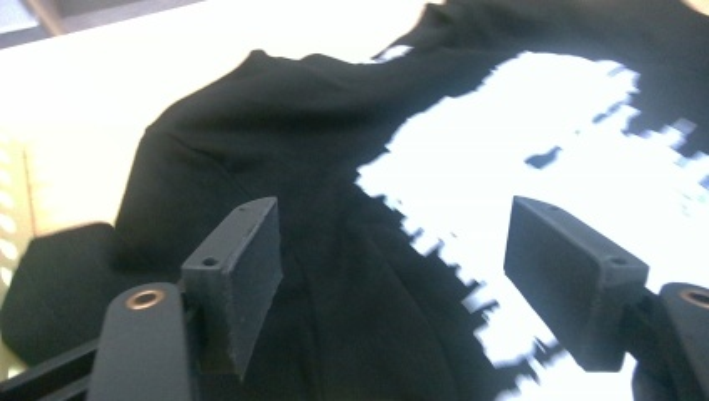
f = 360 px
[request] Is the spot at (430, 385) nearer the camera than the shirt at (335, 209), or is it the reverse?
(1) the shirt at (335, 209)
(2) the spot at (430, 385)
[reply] 2
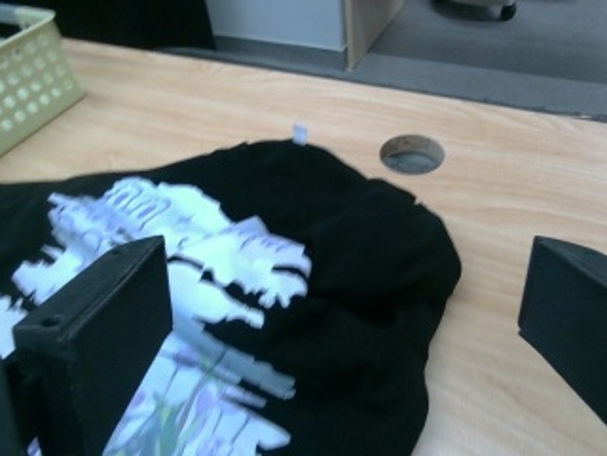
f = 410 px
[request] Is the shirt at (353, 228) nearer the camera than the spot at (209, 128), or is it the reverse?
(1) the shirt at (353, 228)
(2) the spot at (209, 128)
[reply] 1
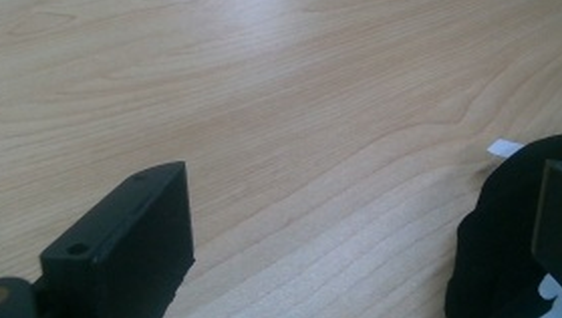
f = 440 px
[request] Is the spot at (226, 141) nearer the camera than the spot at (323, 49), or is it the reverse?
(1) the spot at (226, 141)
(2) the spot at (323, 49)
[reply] 1
